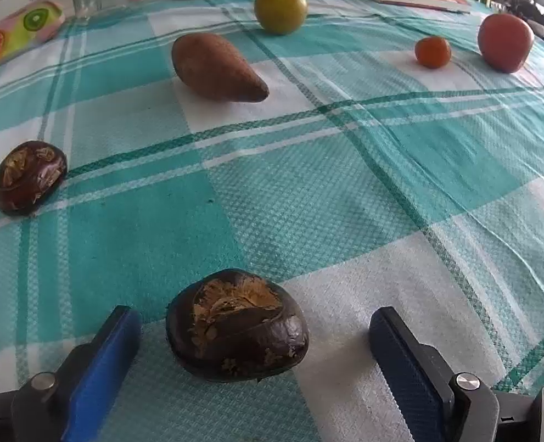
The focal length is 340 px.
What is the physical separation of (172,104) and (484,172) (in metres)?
0.198

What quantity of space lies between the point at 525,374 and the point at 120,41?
38.6 centimetres

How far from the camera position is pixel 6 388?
0.088m

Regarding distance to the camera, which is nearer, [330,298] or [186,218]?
[330,298]

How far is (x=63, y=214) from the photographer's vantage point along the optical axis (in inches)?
5.58

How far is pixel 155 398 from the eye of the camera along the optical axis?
9.7 cm

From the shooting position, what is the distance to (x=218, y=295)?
0.098 meters

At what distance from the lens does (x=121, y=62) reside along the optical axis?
241mm

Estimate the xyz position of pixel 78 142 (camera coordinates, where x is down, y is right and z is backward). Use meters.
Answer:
(-0.047, -0.115, -0.176)

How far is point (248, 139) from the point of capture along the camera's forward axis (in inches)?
6.99

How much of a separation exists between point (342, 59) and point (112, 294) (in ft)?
0.776

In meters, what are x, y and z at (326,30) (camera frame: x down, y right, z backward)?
(-0.185, 0.055, -0.290)

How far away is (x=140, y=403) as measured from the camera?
0.313 ft

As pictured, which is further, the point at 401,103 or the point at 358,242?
the point at 401,103

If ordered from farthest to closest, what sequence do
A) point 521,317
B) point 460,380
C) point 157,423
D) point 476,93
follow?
point 476,93
point 521,317
point 157,423
point 460,380

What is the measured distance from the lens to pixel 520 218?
152mm

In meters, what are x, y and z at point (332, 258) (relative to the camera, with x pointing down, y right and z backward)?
(0.015, 0.024, -0.134)

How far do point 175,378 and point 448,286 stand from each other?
0.366 feet

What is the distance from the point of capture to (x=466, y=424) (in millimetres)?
56

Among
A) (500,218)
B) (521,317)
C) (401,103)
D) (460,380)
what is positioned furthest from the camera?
(401,103)

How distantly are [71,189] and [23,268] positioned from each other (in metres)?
0.049

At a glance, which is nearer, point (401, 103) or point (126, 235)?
point (126, 235)

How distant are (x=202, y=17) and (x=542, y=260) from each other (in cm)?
35.7
